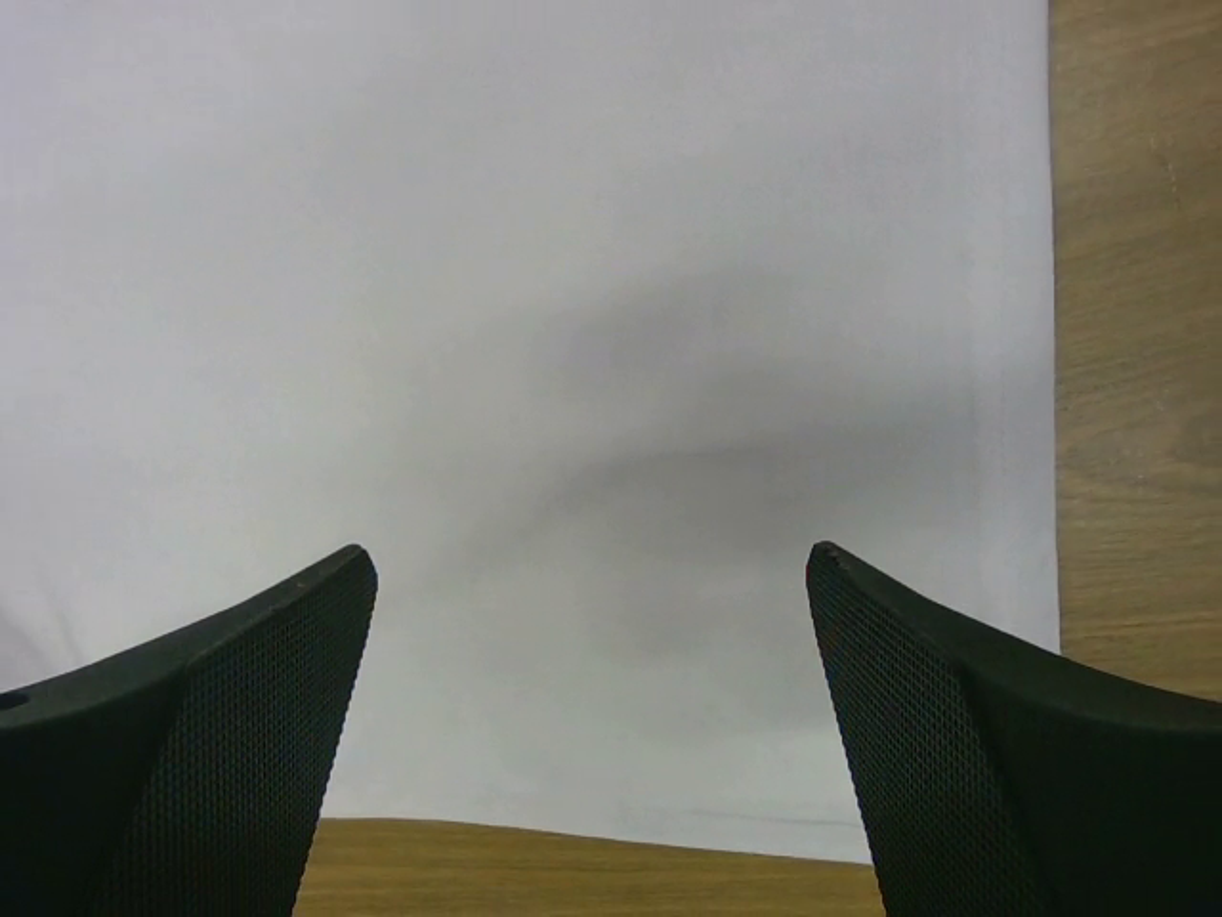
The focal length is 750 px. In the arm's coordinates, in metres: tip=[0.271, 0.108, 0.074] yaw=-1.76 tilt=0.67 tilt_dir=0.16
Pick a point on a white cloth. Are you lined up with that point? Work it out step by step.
White cloth: at (587, 306)
Spot straight below the gripper: (655, 476)
Gap right in the picture ≈ -0.018 m
Gap up in the picture ≈ 0.046 m
Picture right, in the arm's axes = (cos(yaw), sin(yaw)) = (cos(-1.76), sin(-1.76)) = (-0.188, -0.982)
Picture up, in the arm's axes = (-sin(yaw), cos(yaw)) = (0.982, -0.188)
Move = gap right × picture right + gap up × picture up = -0.018 × (-0.188, -0.982) + 0.046 × (0.982, -0.188) = (0.049, 0.009) m
Goal = tip + move = (0.271, 0.108) + (0.049, 0.009) = (0.320, 0.117) m
Distance to move = √(0.049² + 0.009²) = 0.050 m
Lined up (within 0.02 m)? 0.050 ≥ 0.02, so no
